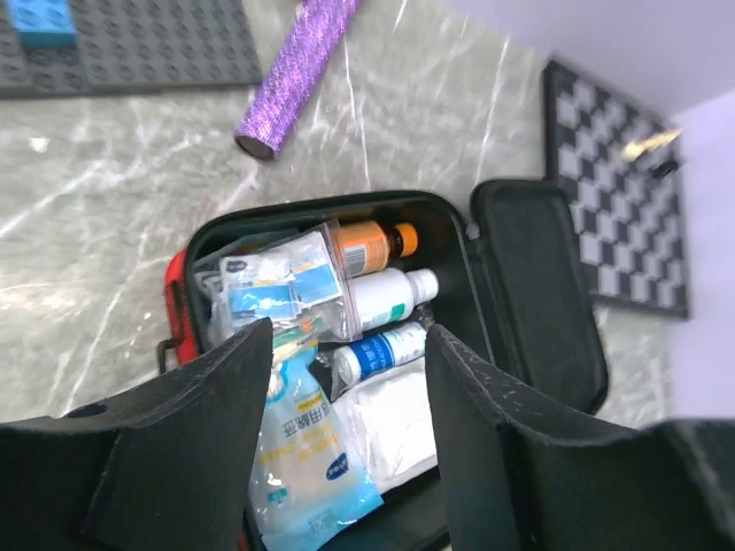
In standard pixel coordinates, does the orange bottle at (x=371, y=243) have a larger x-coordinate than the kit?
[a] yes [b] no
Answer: b
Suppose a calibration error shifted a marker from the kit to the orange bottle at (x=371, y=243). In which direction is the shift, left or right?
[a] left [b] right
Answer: a
